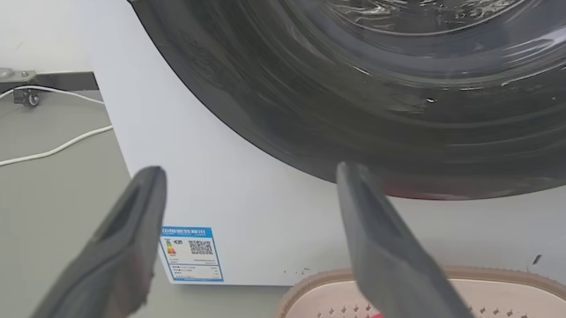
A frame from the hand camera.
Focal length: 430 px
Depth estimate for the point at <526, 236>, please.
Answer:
0.478 meters
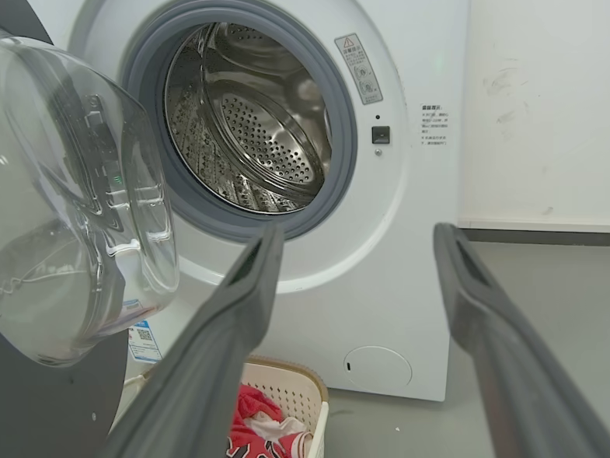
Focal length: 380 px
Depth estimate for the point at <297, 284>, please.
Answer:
0.603 meters
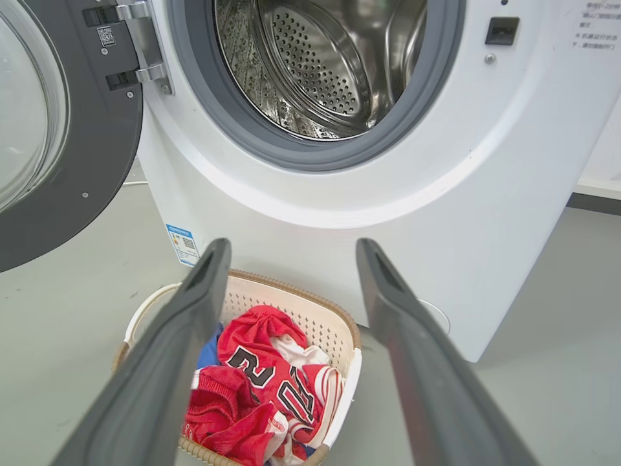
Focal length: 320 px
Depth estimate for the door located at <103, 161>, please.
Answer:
0.417 meters
